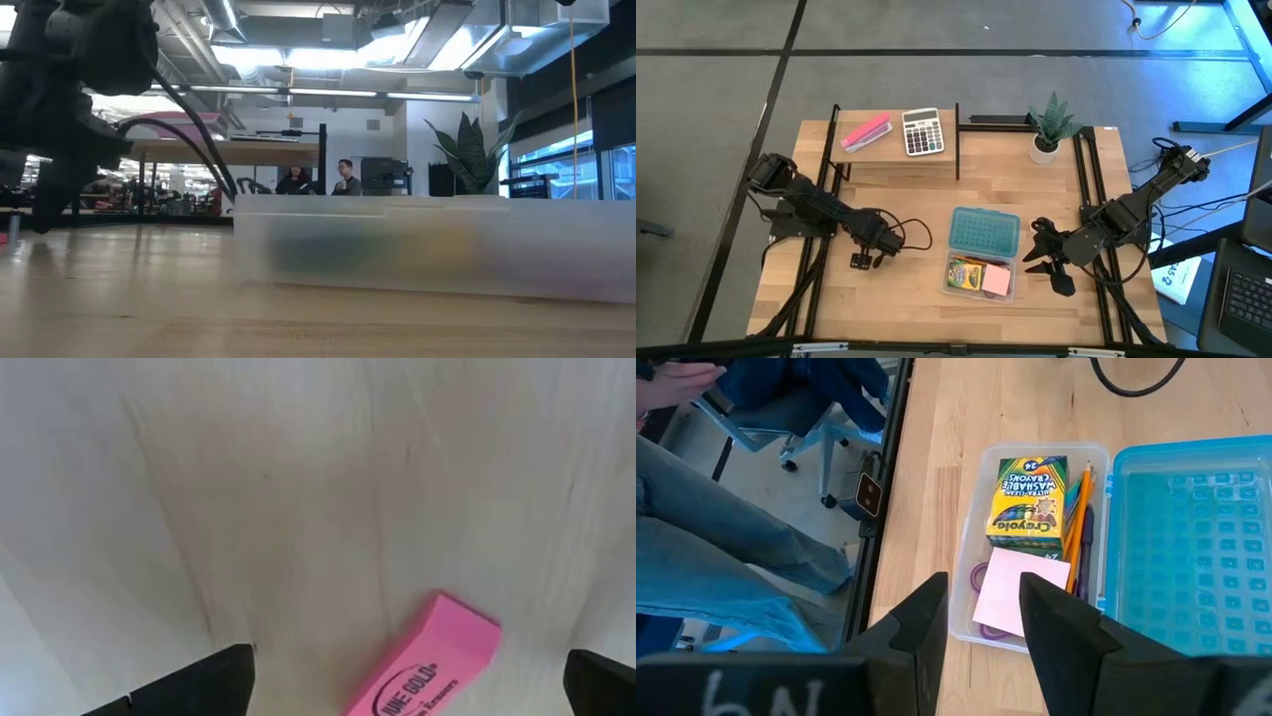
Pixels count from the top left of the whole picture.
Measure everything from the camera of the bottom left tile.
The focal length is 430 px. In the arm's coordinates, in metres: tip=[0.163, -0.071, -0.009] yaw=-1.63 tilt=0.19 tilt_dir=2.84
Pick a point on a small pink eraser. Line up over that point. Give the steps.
Small pink eraser: at (417, 688)
Where the gripper would land: (410, 669)
Gap right in the image ≈ 0.001 m
Gap up in the image ≈ -0.006 m
Image right, in the arm's axes = (cos(yaw), sin(yaw)) = (cos(-1.63), sin(-1.63)) = (-0.059, -0.998)
Image up, in the arm's axes = (-sin(yaw), cos(yaw)) = (0.998, -0.059)
Move = gap right × image right + gap up × image up = 0.001 × (-0.059, -0.998) + (-0.006) × (0.998, -0.059) = (-0.006, -0.001) m
Goal = tip + move = (0.163, -0.071) + (-0.006, -0.001) = (0.157, -0.072) m
Length of the move = √((-0.006)² + (-0.001)²) = 0.006 m
Lined up before the move (within 0.02 m)? 0.006 < 0.02, so yes
